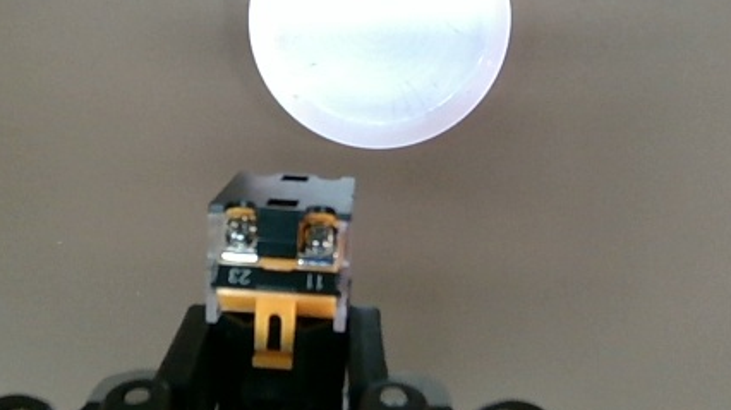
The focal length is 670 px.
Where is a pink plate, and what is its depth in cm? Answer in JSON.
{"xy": [380, 16], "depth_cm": 47.9}
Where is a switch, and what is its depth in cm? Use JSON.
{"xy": [280, 253], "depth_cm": 13.4}
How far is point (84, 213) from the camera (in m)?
0.544
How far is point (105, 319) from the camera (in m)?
0.570
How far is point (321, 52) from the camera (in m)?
0.489
